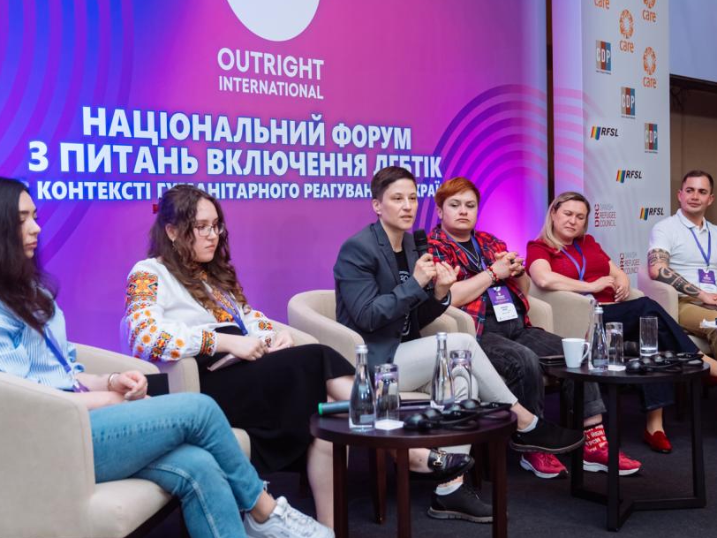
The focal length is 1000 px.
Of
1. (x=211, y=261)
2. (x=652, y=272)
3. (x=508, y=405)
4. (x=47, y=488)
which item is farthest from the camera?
(x=652, y=272)

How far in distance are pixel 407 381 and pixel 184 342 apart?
2.74 ft

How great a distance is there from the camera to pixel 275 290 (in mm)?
4216

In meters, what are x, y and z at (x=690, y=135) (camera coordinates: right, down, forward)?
(2.74, -1.10, 8.15)

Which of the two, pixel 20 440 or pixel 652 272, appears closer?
pixel 20 440

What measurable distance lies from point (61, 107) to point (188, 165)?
546mm

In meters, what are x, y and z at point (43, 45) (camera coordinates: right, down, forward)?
(-1.05, -0.75, 3.43)

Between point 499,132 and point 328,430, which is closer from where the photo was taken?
point 328,430

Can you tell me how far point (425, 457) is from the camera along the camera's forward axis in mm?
3079

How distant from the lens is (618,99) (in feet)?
18.7

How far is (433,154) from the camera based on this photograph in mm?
4960

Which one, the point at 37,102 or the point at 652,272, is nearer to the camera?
the point at 37,102

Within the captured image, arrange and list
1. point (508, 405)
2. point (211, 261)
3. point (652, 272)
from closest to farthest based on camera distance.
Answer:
point (508, 405) → point (211, 261) → point (652, 272)

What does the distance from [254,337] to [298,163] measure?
135 centimetres

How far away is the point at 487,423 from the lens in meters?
2.49

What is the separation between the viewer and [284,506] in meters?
2.71

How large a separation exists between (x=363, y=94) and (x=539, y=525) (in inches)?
86.6

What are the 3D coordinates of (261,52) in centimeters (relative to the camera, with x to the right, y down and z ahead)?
(-39, -88, 410)

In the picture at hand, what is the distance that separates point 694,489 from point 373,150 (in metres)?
2.11

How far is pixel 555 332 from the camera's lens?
447 centimetres

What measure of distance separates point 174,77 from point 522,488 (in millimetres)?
1984

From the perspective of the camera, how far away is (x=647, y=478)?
3.61m

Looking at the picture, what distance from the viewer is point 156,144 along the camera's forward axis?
375 centimetres
